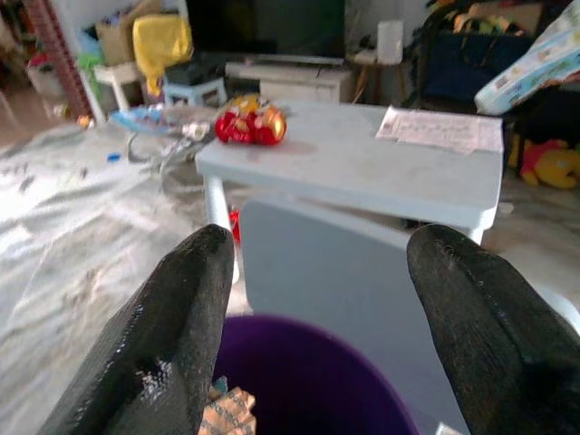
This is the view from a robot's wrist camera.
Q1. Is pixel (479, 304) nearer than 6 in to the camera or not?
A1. yes

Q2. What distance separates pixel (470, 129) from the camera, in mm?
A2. ~994 mm

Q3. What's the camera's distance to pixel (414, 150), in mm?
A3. ~913 mm

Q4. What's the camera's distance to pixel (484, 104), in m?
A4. ~1.243 m

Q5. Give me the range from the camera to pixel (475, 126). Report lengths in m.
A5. ~1.002 m

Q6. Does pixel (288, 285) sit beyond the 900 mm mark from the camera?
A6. no

